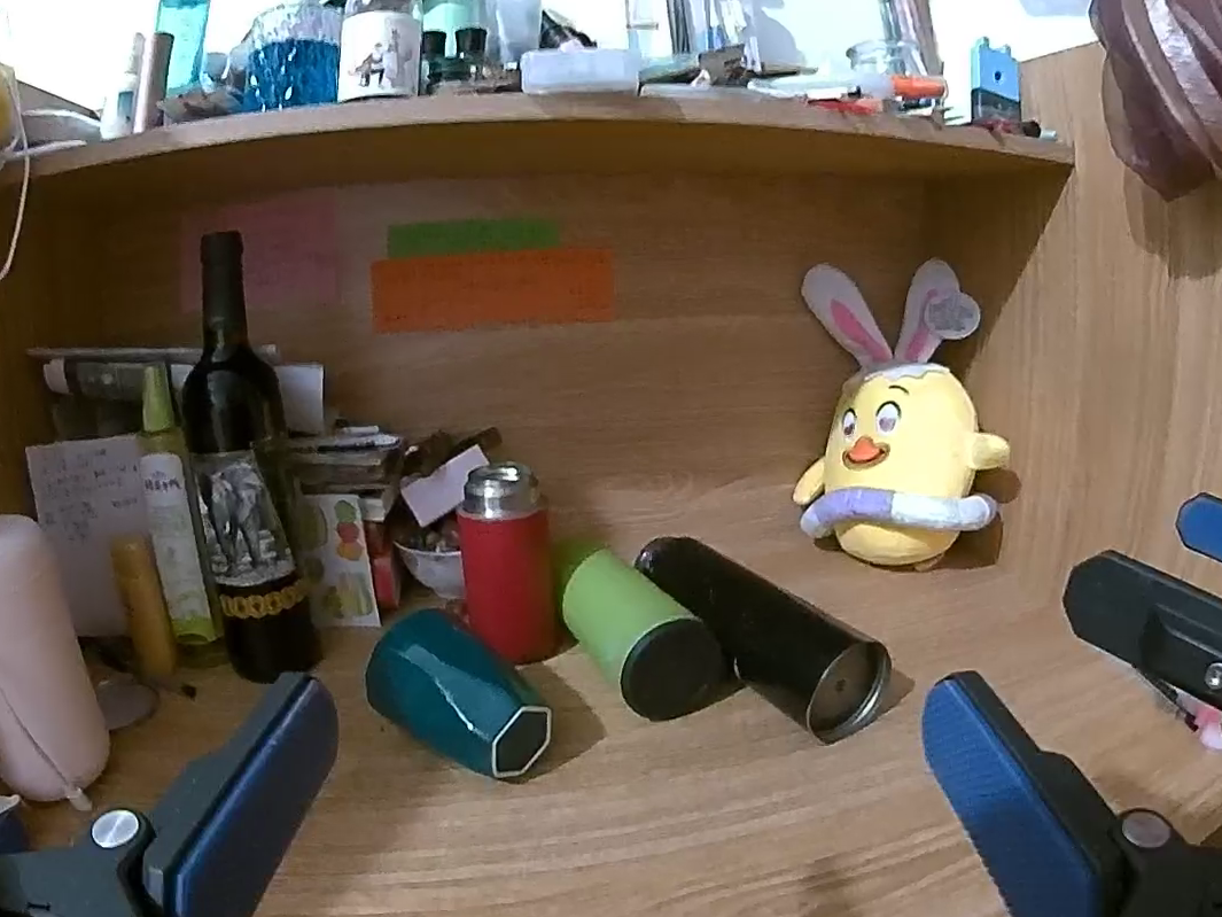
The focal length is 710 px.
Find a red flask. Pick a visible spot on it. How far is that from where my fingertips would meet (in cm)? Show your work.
Where the fingertips would meet: pixel (630, 663), depth ≈ 13.1 cm
Red flask: pixel (506, 575), depth ≈ 44.5 cm
Forward = object depth − fingertip depth = 44.5 − 13.1 = 31.4 cm
Right of the fingertips ≈ -8.0 cm
Down from the fingertips ≈ 2.7 cm
Straight-line distance = √(forward² + right² + down²) = √(31.4² + (-8.0)² + 2.7²) = 32.5 cm
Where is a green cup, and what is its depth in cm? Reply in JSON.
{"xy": [638, 632], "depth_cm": 38.9}
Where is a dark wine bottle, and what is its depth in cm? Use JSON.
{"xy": [244, 472], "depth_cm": 38.8}
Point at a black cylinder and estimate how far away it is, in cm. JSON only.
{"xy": [764, 638], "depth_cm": 39.4}
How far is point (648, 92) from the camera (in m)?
0.363
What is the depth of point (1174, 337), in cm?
36.8
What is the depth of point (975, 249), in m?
0.573
